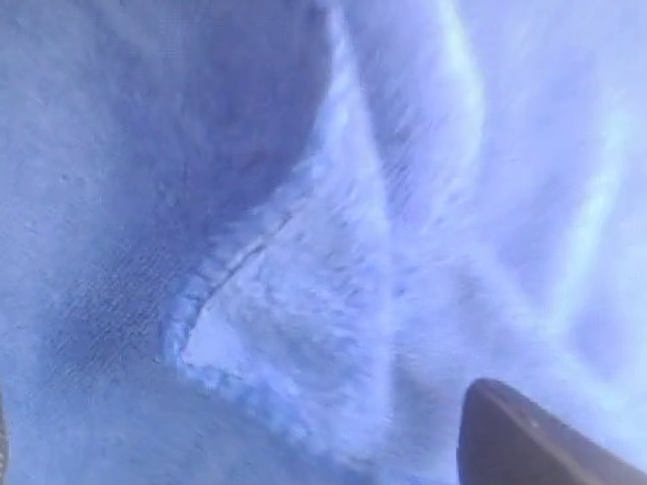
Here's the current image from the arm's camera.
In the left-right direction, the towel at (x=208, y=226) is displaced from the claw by 4 millimetres to the left.
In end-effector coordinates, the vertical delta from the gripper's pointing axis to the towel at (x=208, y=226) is 29 millimetres up.
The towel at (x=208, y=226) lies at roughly 137 millimetres from the camera.
